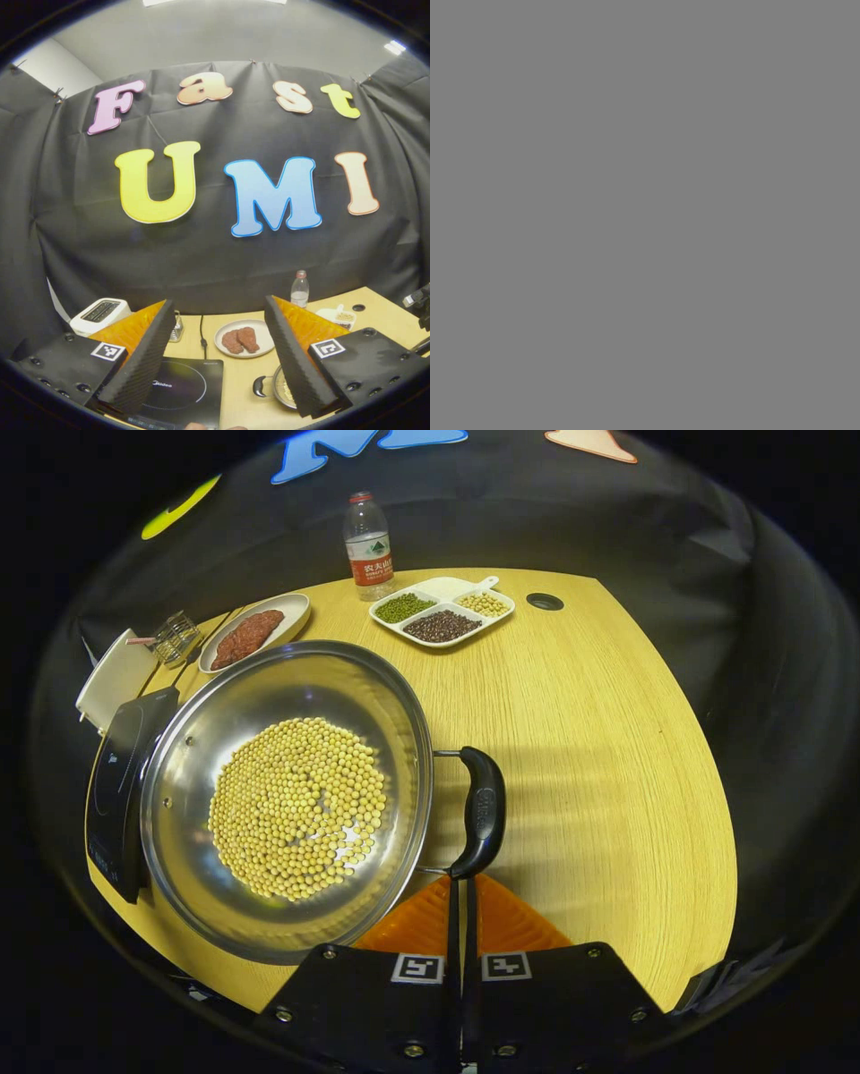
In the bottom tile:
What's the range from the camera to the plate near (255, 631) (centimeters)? 34.9
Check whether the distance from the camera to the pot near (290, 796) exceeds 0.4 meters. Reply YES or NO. NO.
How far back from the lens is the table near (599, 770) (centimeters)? 20.3
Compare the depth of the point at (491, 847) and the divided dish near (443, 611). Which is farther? divided dish near (443, 611)
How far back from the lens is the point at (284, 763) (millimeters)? 230
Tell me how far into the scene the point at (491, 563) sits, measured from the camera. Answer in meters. 0.417
